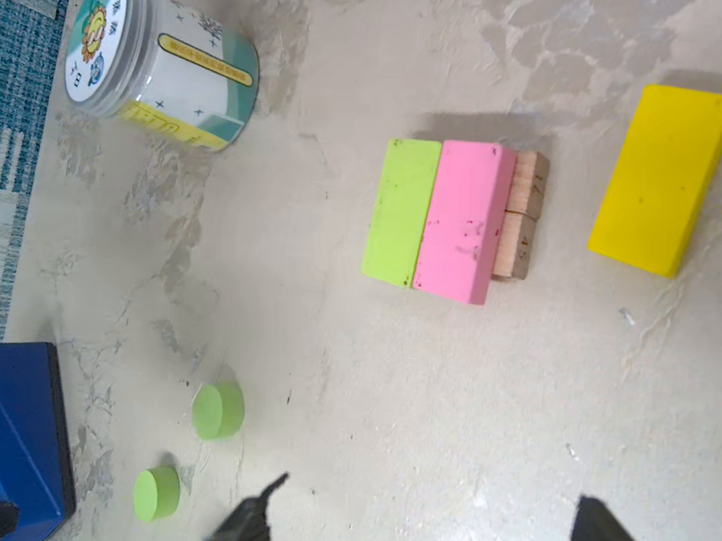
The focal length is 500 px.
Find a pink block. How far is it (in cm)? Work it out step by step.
Pixel: (455, 252)
Edges: (427, 212), (501, 227)
Span in the image = sqrt((501 - 427)^2 + (227 - 212)^2) = 76 px
True span ≈ 3.1 cm
Depth = focal length * true span / span in the image = 500 * 3.1 / 76 = 20.4 cm
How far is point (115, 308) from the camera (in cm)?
41.3
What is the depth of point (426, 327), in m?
0.24
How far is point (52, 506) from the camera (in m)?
0.39
